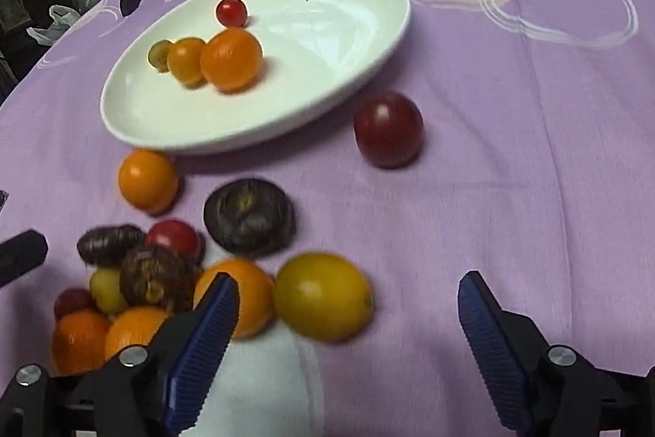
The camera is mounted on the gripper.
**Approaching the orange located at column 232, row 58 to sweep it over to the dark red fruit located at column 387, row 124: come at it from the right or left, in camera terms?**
left

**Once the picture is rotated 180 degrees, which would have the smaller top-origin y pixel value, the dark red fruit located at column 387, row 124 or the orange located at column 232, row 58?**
the dark red fruit

